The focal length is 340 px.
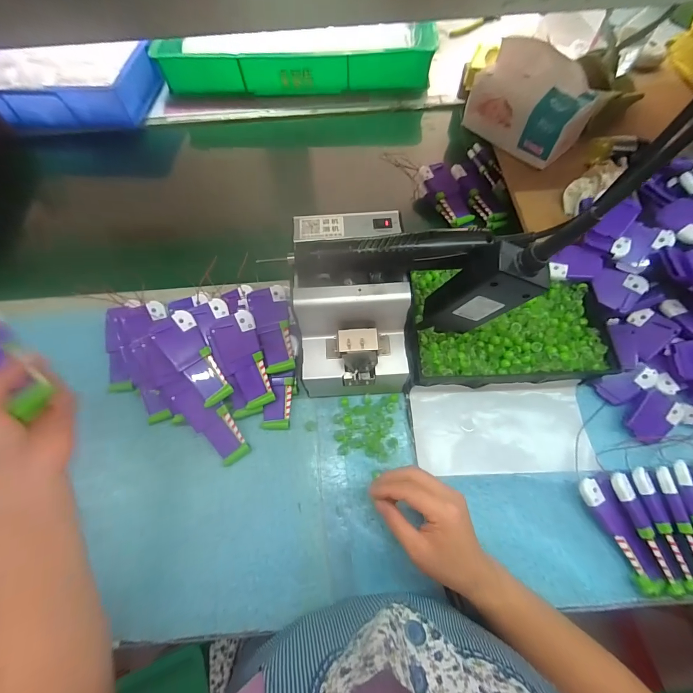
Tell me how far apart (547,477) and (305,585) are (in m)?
0.311

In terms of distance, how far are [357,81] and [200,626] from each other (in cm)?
93.1

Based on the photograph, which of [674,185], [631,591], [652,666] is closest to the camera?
[631,591]

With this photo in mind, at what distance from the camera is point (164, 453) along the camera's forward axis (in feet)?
1.423

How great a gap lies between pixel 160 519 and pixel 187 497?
3.7 centimetres

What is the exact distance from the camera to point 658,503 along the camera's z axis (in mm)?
374

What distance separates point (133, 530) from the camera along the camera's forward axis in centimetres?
40.2

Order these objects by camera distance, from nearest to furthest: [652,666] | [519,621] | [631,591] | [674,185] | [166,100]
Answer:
1. [519,621]
2. [631,591]
3. [674,185]
4. [166,100]
5. [652,666]

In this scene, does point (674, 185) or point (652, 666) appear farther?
point (652, 666)

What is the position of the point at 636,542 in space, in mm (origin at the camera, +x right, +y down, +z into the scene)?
(317, 214, 373)

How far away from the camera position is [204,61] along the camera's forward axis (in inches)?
26.90

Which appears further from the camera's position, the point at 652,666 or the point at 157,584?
the point at 652,666

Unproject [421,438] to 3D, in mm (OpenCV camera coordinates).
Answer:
(94, 116, 430)

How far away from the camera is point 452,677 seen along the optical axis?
0.239 m

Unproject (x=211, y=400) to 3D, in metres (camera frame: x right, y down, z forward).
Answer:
(-0.163, 0.066, 0.413)

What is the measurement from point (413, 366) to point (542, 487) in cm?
21.0

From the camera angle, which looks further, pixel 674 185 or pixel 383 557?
pixel 674 185

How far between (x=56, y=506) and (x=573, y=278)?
0.621 m

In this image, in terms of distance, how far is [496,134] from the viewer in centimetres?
53.3

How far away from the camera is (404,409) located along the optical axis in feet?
1.456

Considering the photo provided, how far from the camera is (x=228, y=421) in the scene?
1.392ft

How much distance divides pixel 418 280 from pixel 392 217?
0.104 metres

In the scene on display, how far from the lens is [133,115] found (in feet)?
2.325
